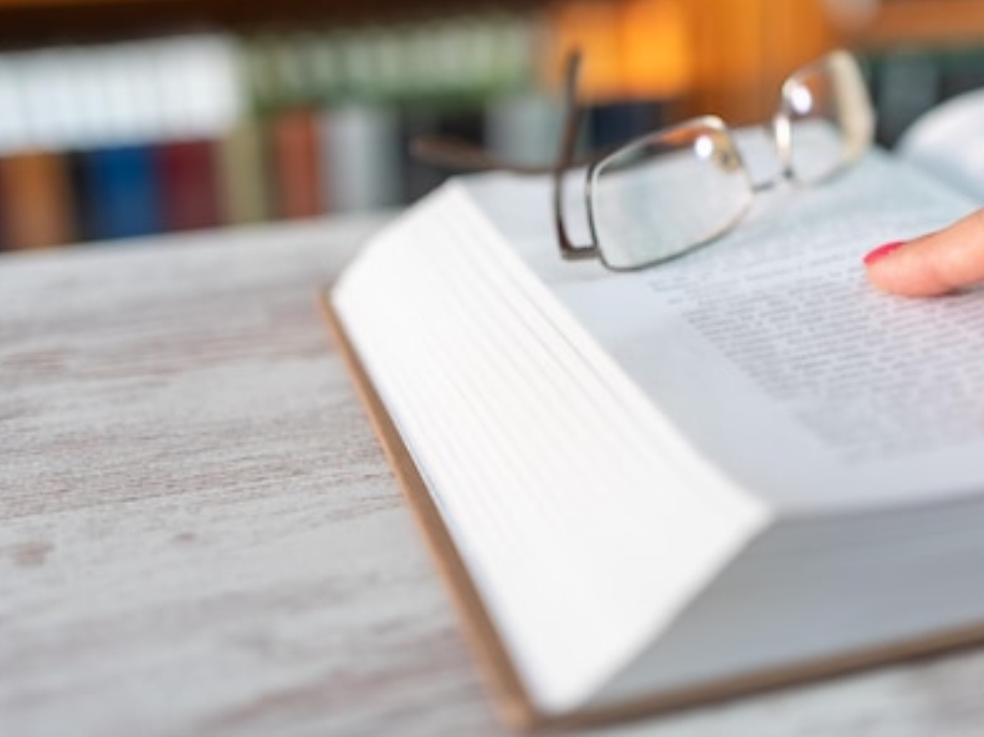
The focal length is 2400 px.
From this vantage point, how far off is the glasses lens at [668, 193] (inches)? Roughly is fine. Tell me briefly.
The distance between the lens and the glasses lens at [668, 193] is 30 inches.

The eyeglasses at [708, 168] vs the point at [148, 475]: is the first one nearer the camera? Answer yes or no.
No.

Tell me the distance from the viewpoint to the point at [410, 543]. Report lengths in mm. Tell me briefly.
The point at [410, 543] sits 609 millimetres from the camera.

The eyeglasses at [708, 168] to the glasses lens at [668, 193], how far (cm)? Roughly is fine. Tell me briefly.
Between the eyeglasses at [708, 168] and the glasses lens at [668, 193], the distance is 2 centimetres.

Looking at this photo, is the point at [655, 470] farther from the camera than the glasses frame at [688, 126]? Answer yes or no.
No.

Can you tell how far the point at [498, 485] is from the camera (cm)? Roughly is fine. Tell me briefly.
Relative to the camera, the point at [498, 485] sits at a depth of 61 centimetres.

